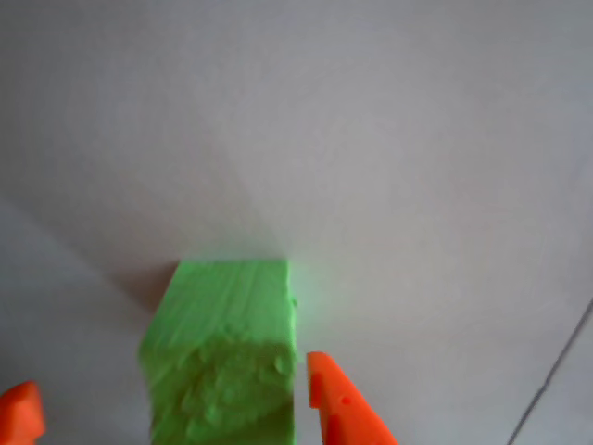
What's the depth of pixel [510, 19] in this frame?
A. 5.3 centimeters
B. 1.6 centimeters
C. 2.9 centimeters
A.

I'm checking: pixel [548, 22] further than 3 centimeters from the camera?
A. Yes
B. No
A.

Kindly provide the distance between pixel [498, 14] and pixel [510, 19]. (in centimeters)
0.2 centimeters

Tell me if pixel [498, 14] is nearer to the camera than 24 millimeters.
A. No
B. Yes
A.

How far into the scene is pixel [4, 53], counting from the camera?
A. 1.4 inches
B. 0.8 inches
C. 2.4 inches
C.

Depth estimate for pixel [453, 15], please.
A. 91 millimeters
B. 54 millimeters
B.

